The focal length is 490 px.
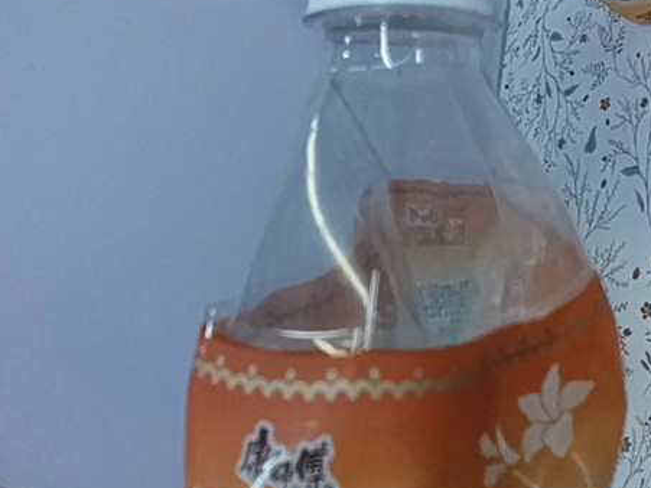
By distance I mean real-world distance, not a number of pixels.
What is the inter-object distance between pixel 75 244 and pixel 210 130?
23.4 centimetres

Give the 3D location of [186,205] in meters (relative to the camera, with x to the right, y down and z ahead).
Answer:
(-0.181, -0.048, 0.624)

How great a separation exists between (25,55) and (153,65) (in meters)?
0.191

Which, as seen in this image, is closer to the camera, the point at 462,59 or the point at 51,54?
the point at 462,59

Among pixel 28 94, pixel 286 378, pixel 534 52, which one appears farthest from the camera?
pixel 534 52

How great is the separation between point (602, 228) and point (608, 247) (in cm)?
2.3

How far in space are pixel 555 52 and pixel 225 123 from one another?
45.0 centimetres

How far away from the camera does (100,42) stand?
0.584 metres

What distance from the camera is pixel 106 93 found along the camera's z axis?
1.940 ft

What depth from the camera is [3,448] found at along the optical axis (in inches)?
22.39

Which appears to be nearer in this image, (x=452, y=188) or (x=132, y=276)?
(x=452, y=188)

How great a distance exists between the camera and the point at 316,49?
25.75 inches

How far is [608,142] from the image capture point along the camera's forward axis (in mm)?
458

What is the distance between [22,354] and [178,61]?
0.450 metres

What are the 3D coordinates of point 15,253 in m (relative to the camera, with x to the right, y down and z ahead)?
(-0.415, 0.020, 0.571)

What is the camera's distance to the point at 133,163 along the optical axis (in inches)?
23.83

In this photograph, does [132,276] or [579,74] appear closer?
[579,74]

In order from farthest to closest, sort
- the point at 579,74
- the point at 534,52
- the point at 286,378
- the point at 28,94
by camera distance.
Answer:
the point at 534,52, the point at 28,94, the point at 579,74, the point at 286,378

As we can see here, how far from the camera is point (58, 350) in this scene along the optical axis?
589mm

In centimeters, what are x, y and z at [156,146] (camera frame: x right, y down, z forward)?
(-22.3, -12.3, 61.1)

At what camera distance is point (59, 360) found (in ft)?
1.933

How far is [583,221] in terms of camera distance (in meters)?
0.483

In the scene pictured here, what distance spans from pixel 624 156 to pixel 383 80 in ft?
1.579
